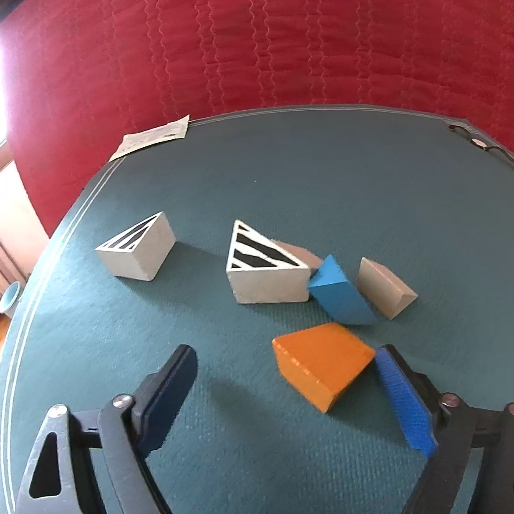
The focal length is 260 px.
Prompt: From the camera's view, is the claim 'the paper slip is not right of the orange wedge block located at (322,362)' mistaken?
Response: no

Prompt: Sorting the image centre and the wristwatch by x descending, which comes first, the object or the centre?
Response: the object

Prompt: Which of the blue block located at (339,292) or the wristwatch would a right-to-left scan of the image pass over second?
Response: the blue block

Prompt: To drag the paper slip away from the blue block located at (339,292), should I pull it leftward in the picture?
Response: yes

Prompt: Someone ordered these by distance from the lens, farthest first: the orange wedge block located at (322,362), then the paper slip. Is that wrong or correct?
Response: wrong

